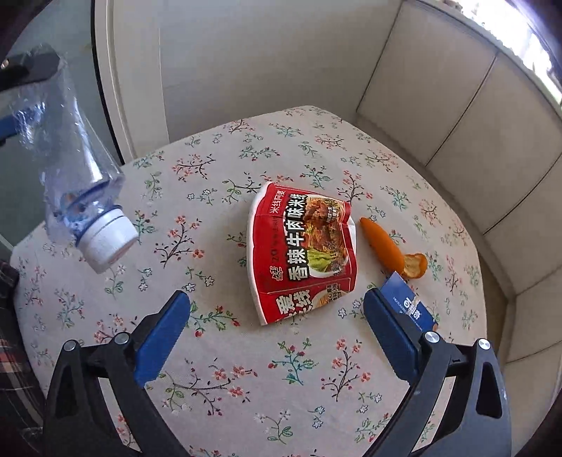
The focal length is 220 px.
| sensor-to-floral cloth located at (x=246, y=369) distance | 15.1 centimetres |
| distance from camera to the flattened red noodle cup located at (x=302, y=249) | 16.8 centimetres |
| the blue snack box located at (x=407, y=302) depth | 18.6 centimetres |
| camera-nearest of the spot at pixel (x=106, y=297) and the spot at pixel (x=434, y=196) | The spot at pixel (x=106, y=297) |
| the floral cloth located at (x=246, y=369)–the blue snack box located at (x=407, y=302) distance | 16.9 centimetres |
